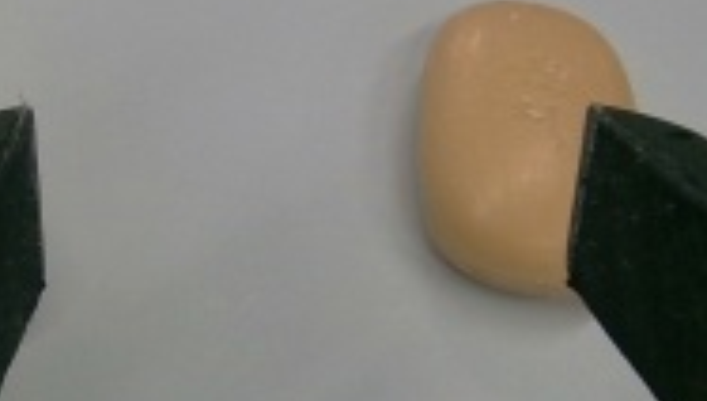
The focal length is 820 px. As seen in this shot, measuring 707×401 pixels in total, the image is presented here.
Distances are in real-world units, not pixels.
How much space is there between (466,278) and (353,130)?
52 millimetres

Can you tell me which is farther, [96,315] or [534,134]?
[534,134]

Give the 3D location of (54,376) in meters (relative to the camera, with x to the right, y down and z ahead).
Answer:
(-0.069, 0.041, 0.186)

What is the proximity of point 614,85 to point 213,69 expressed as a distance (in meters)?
0.112

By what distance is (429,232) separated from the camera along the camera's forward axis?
222 millimetres

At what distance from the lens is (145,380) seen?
0.190 m

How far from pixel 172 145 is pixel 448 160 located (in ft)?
0.247

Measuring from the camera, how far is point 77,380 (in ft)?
0.614

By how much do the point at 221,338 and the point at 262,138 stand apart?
61 mm

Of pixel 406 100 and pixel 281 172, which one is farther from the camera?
pixel 406 100

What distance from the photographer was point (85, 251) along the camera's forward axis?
204mm

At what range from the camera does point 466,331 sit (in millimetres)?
209

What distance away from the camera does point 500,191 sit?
20.8cm

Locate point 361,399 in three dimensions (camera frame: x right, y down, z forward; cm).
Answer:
(0.1, 4.5, 19.6)

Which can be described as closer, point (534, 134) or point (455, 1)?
point (534, 134)

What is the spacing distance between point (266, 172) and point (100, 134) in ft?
0.159

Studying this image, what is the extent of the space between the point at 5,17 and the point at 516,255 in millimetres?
167

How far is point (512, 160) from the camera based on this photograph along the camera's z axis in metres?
0.212

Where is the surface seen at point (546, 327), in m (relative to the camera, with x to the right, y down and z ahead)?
(0.045, 0.030, 0.213)

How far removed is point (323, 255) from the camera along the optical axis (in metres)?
0.215

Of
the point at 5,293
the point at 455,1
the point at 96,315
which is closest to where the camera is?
the point at 5,293

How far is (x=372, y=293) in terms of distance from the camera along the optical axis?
21.1 centimetres

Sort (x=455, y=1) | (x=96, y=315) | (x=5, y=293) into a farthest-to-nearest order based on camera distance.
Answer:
(x=455, y=1) > (x=96, y=315) > (x=5, y=293)
